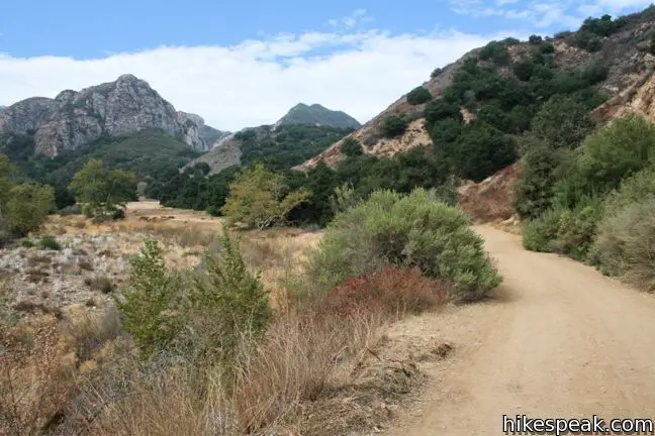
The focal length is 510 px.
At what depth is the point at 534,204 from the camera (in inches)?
1032

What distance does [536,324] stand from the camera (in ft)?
26.3

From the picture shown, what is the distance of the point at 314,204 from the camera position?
46.1 meters

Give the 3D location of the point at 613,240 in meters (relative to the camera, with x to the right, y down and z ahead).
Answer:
(7.21, 0.57, 12.95)

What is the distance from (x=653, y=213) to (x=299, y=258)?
10552 millimetres

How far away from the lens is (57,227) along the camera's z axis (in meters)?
41.4

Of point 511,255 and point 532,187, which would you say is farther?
point 532,187

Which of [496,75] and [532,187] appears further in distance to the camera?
[496,75]

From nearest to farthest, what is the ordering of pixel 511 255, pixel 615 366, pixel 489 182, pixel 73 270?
pixel 615 366, pixel 511 255, pixel 73 270, pixel 489 182

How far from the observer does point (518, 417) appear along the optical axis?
14.9ft

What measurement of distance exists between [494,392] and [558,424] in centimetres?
88

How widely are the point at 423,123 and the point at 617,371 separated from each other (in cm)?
5924

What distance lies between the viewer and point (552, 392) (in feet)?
16.9

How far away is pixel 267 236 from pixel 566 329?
94.1 ft

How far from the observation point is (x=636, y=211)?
1188cm

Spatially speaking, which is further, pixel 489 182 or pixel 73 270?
pixel 489 182

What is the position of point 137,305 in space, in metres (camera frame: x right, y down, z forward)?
(-2.89, 1.33, 7.81)

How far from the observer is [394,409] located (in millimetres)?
4863

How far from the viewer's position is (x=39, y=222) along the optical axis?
3788 cm

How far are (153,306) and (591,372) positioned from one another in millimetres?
5987

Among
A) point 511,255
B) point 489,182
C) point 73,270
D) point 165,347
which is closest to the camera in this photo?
point 165,347

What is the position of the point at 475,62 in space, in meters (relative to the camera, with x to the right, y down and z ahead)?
(21.05, -22.20, 72.88)

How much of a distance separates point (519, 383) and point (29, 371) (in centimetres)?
513
